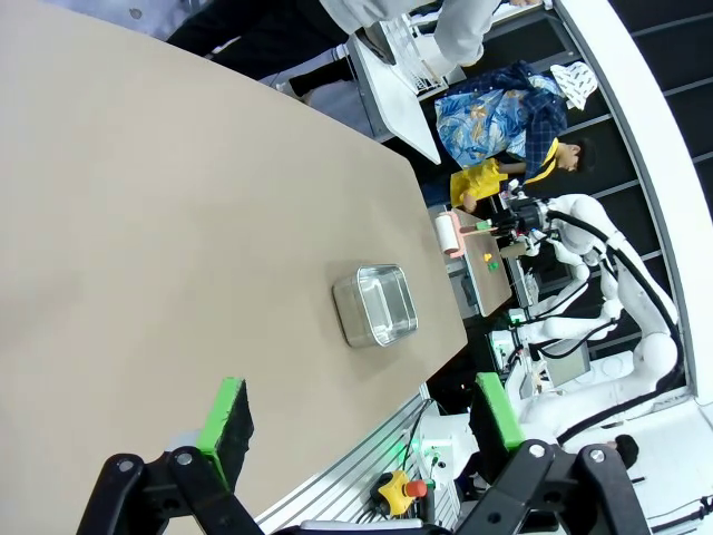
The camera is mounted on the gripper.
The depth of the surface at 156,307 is 35 centimetres.
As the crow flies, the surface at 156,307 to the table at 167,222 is 9 centimetres.
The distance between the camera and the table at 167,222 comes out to 39 centimetres.
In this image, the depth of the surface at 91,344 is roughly 28 centimetres.
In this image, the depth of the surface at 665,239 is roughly 343 centimetres.
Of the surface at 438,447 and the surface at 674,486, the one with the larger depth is the surface at 674,486.
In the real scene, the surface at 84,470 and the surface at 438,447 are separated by 92 centimetres, point to point.
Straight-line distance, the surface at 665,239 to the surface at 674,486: 253 centimetres.
